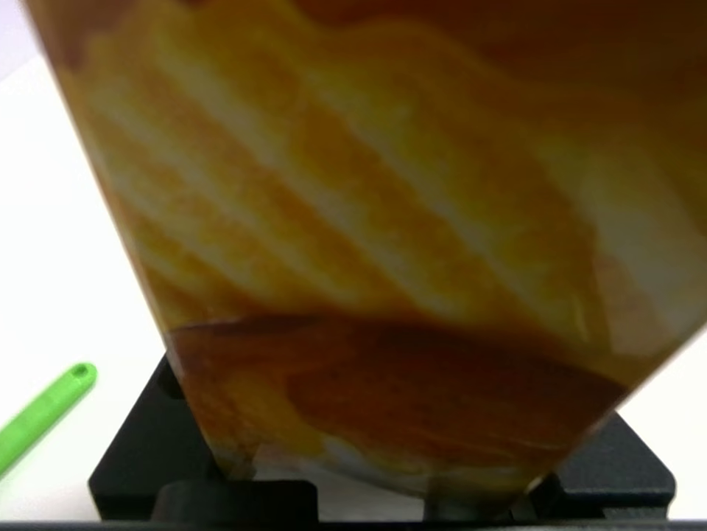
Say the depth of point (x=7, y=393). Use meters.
Around 0.196 m.
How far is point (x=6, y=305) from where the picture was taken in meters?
Around 0.224 m.
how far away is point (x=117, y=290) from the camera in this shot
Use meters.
Approximately 0.240 m.
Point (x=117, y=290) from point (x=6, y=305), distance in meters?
roughly 0.055 m
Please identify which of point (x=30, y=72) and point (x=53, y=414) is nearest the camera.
Point (x=53, y=414), by the look of it.
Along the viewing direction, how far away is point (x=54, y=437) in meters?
I'd estimate 0.188 m.
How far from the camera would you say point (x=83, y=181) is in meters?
0.289 m from the camera.
